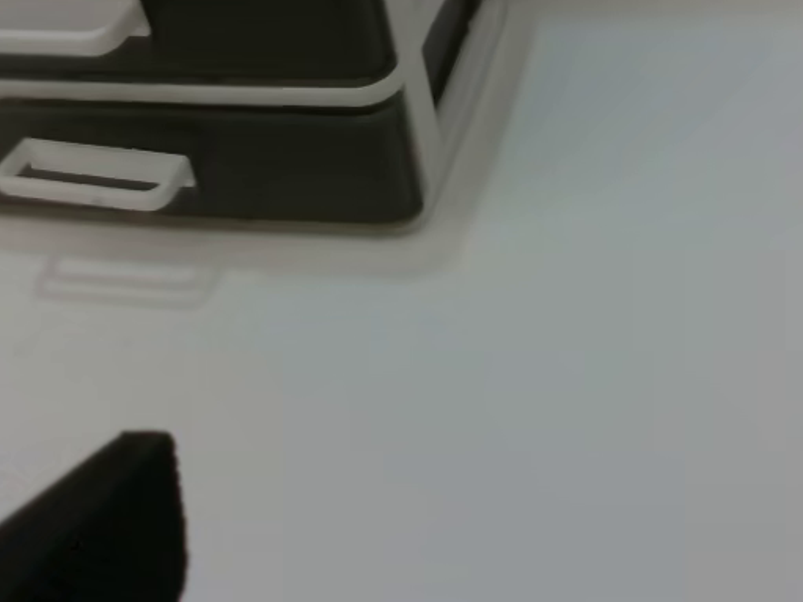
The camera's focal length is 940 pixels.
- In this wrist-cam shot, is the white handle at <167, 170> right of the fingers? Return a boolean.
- False
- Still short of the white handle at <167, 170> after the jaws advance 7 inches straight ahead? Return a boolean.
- True
